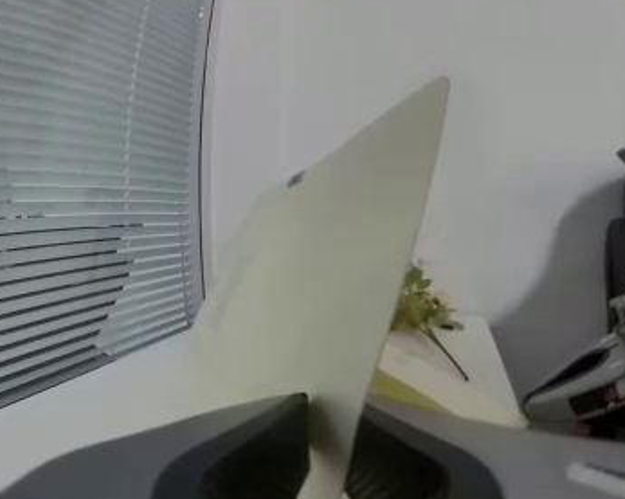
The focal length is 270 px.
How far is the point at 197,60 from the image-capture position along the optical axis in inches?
20.37

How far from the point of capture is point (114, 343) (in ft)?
1.299

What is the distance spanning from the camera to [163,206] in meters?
0.493

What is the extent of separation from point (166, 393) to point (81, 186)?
0.342 metres

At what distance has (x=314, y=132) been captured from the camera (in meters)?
0.720

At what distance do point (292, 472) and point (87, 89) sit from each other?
555mm

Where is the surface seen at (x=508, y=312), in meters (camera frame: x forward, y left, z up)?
(0.572, -0.482, -0.150)

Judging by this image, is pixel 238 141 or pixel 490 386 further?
pixel 238 141

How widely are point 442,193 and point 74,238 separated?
0.744 m

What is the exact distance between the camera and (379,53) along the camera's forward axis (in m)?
0.628

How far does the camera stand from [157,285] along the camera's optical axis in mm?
487

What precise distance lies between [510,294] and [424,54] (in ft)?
2.083

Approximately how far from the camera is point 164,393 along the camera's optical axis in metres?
0.304

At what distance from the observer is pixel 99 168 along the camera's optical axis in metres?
0.371

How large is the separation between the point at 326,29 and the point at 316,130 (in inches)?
12.38

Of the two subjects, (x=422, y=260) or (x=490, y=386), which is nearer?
(x=490, y=386)

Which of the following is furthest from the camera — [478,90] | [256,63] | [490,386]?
[256,63]

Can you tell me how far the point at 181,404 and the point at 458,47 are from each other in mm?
918

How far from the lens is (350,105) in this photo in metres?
0.675

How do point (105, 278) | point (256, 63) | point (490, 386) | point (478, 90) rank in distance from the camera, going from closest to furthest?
point (490, 386) < point (105, 278) < point (478, 90) < point (256, 63)

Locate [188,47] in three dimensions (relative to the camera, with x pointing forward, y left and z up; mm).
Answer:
(494, 271, 450)

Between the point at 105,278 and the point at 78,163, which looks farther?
the point at 105,278

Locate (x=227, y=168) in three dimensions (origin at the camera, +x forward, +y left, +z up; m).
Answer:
(0.604, 0.196, 0.190)
